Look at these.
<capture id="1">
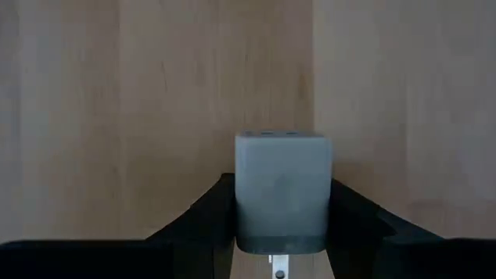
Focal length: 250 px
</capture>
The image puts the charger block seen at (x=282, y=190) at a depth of 3.0 inches.
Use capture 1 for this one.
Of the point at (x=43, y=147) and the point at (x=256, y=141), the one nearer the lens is the point at (x=256, y=141).
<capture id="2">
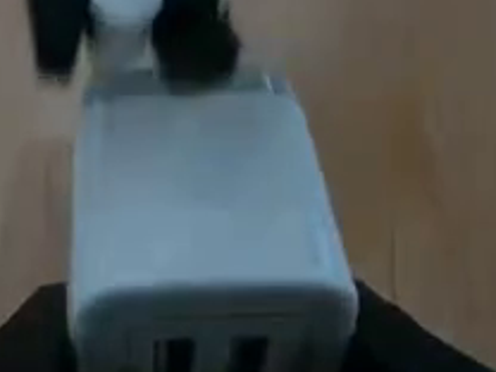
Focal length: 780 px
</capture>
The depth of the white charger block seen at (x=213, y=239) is 3.1 inches.
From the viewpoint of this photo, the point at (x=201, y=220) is 3.2 inches away.
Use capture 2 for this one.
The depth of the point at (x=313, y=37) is 7.3 inches.
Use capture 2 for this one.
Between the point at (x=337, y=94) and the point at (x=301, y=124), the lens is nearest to the point at (x=301, y=124).
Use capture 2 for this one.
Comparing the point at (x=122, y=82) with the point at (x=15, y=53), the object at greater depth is the point at (x=15, y=53).
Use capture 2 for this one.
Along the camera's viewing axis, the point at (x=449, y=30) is 7.2 inches out.
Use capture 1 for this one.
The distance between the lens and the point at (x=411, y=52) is 4.6 inches.
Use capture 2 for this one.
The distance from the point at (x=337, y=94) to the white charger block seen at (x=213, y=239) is 4.0 inches.
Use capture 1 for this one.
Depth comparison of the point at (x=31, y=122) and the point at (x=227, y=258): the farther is the point at (x=31, y=122).
